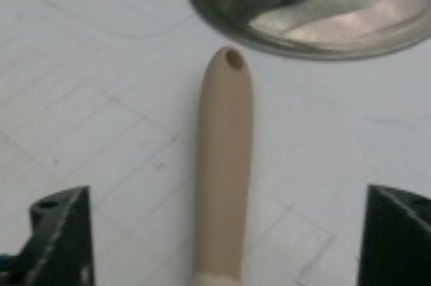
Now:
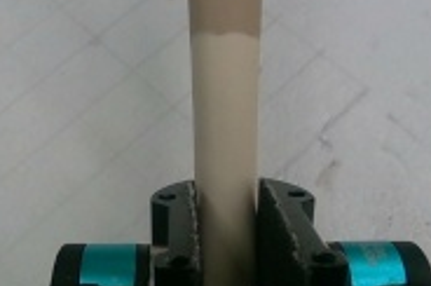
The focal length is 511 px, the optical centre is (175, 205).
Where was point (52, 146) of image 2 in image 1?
out of view
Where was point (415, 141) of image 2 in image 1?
hidden
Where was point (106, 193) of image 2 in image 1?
out of view
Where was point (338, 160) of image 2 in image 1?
out of view
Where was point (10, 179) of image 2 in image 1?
out of view
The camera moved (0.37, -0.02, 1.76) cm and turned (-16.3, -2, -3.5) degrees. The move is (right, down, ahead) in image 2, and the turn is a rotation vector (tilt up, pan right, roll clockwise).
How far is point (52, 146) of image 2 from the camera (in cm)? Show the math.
Match in image 1: out of view, so can't triangulate
Depth by eye ≈ 16.1 cm
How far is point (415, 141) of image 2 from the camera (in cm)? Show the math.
Match in image 1: hidden, so can't triangulate
Depth by eye ≈ 15.3 cm
